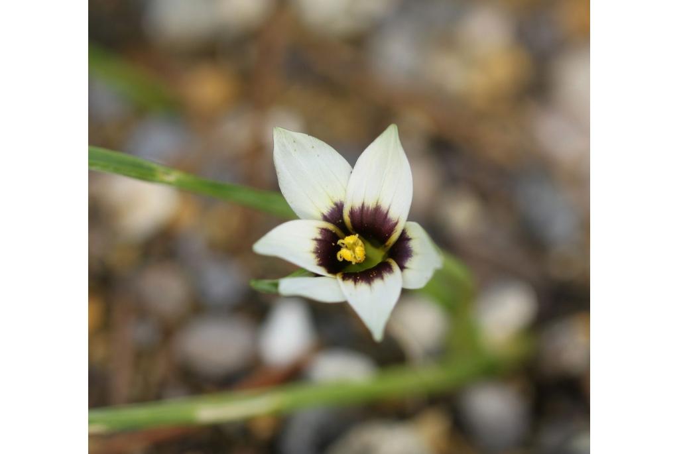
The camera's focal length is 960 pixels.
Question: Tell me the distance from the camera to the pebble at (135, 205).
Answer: 0.16 m

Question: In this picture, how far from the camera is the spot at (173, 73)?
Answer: 0.17 m

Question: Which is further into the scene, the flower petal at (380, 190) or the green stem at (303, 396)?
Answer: the green stem

